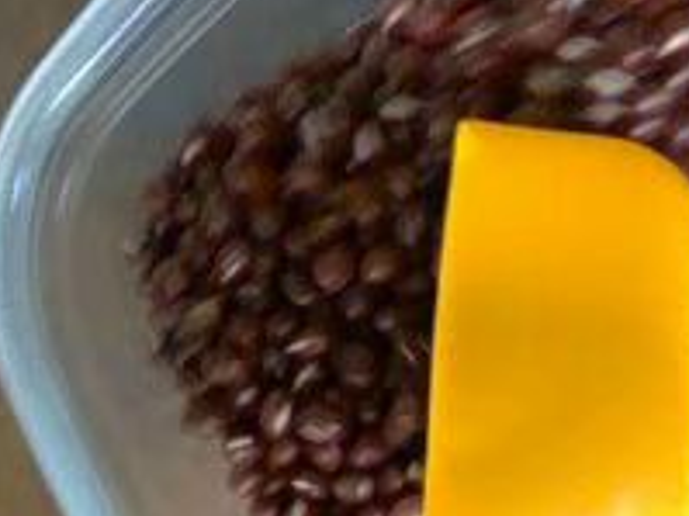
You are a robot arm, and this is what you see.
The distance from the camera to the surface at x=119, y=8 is 6.2 in.
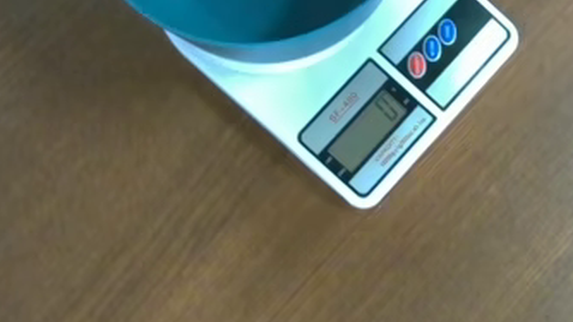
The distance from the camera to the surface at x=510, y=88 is 13.8 in.
